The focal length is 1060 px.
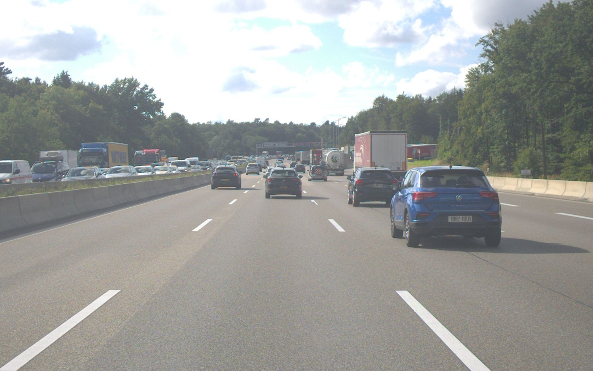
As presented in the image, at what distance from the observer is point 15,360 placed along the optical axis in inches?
326

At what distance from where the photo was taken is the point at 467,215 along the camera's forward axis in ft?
59.8

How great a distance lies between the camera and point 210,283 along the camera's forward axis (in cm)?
1391

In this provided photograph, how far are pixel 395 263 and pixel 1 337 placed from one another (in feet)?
27.8

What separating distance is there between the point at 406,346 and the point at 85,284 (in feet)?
19.6

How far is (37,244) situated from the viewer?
20880 millimetres

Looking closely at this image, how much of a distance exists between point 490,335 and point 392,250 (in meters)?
9.47

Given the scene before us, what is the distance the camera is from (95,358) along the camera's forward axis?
849cm

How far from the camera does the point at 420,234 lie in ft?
64.8

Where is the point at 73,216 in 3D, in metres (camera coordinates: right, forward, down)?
(-6.41, 30.77, 1.02)

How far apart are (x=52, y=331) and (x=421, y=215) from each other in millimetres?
10390

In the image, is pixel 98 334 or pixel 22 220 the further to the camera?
pixel 22 220

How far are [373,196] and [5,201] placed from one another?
17.5 metres

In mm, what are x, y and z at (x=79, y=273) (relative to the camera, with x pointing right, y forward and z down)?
(-3086, 15199, 1312)

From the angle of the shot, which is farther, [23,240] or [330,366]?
[23,240]

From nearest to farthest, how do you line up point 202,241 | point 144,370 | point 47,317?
point 144,370
point 47,317
point 202,241

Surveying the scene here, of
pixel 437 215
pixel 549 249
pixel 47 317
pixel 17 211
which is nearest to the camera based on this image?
pixel 47 317

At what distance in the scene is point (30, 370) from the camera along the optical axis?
7994 millimetres

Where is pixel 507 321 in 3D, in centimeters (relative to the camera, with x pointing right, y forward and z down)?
(212, 1056, 138)

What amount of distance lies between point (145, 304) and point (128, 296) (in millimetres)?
921

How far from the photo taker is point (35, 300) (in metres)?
12.0

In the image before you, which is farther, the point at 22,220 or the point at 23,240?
the point at 22,220

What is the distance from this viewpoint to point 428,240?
18609 millimetres
